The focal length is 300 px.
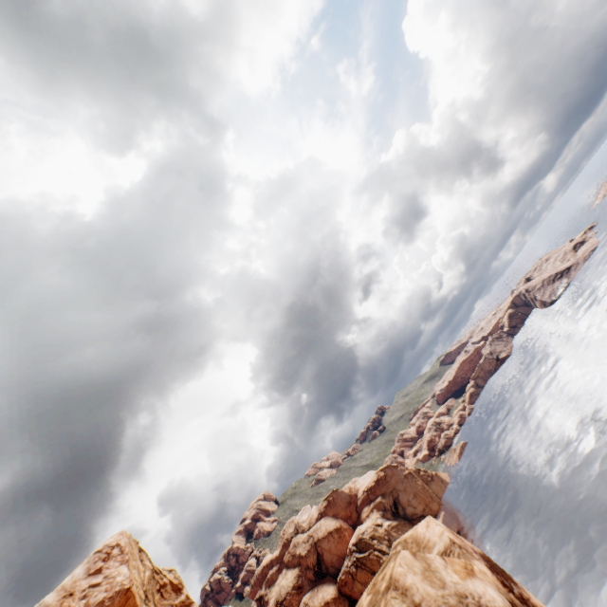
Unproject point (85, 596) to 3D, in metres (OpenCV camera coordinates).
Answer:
(-20.56, 27.64, 28.67)

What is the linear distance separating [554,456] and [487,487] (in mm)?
23087

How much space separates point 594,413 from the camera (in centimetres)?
5509

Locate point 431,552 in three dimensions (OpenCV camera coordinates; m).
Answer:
(1.54, 3.00, 3.66)

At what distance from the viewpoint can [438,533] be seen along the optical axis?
3852 mm

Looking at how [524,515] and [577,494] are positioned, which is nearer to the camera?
[577,494]

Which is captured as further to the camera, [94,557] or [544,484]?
[544,484]

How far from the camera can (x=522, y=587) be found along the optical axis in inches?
129

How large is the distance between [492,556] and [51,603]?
6669cm

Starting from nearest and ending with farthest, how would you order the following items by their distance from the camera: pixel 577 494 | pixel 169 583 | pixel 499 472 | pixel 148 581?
pixel 148 581 < pixel 169 583 < pixel 577 494 < pixel 499 472

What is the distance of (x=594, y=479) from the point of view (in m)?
45.3

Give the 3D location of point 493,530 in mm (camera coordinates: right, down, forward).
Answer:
(37829, 45187, 60375)

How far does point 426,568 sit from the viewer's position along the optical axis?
122 inches

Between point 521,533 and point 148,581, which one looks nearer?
point 148,581

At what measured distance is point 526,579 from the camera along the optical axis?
44938 millimetres

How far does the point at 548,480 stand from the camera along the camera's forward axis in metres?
54.8

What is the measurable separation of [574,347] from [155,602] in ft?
333

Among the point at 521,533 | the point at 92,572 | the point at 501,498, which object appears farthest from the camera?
the point at 501,498

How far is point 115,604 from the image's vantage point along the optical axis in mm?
28359

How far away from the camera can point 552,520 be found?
47750 millimetres

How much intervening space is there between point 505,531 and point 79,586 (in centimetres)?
6720

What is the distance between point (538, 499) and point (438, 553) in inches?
2839

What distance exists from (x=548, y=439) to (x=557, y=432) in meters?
2.40
